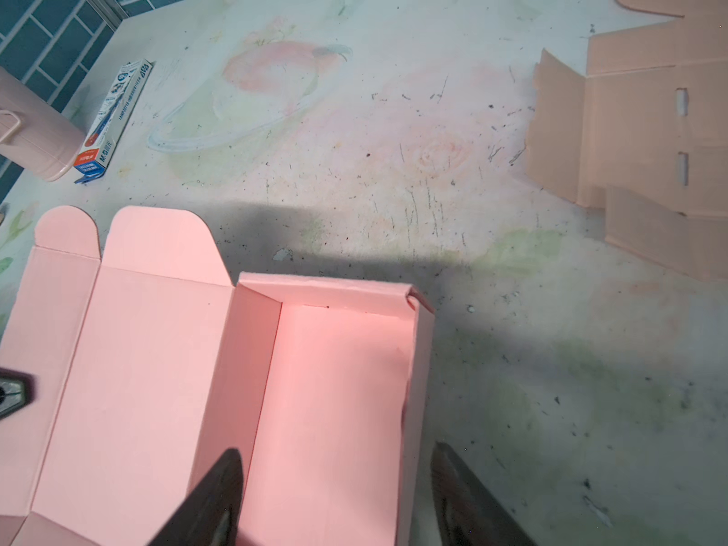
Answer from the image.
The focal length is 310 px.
Which way in the onboard image, up or down, gets the tool pointing at the paper box at column 650, row 128?
=> Up.
Can you confirm the paper box at column 650, row 128 lies to the right of the end effector? Yes or no?
=> Yes.
What's the along-axis gap between the gripper tips and the paper box at column 650, row 128?
=> About 0.14 m.
